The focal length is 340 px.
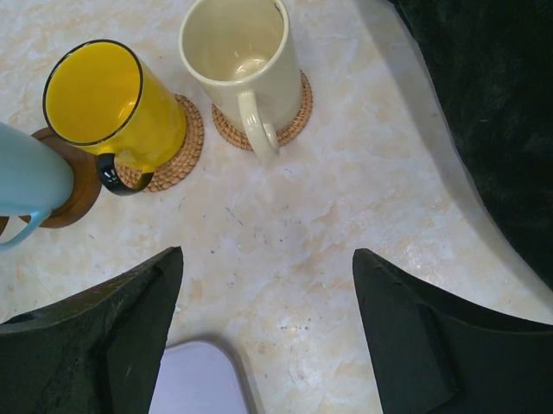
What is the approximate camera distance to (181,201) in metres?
0.330

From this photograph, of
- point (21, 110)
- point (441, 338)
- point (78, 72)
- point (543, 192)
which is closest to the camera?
point (441, 338)

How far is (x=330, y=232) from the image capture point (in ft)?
0.979

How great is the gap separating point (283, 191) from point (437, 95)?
0.154 m

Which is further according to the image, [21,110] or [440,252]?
[21,110]

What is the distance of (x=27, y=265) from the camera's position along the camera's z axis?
35.1cm

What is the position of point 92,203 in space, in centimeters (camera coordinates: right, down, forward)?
(-18.9, -0.7, 34.5)

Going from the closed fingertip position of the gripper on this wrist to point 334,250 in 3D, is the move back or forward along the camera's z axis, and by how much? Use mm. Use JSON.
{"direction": "forward", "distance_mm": 146}

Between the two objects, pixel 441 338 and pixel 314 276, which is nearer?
pixel 441 338

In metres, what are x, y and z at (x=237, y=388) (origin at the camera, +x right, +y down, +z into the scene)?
(-0.033, 0.152, 0.286)

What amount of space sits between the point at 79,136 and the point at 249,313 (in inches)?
8.21

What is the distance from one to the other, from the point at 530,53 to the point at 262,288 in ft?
0.804

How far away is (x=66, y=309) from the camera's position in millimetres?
81

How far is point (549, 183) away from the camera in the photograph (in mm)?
196

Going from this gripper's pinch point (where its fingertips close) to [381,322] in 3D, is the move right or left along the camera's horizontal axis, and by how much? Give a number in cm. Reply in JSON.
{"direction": "right", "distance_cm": 3.8}

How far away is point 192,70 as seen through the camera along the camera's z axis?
0.232 m

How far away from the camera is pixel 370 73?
315 millimetres

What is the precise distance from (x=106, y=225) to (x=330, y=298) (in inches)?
9.14

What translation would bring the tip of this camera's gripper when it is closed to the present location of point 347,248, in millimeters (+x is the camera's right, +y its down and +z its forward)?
(65, 14, 144)

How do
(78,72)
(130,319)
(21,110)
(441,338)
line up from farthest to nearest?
(21,110) > (78,72) > (130,319) > (441,338)

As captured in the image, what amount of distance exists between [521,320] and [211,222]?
0.899 feet

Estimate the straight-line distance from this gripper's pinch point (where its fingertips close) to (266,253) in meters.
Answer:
0.158

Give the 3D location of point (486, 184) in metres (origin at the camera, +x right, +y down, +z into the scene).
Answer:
(0.149, -0.018, 0.238)

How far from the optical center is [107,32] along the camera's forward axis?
381 millimetres

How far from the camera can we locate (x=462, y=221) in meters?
0.280

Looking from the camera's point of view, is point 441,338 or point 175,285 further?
point 175,285

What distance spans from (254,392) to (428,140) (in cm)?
26.6
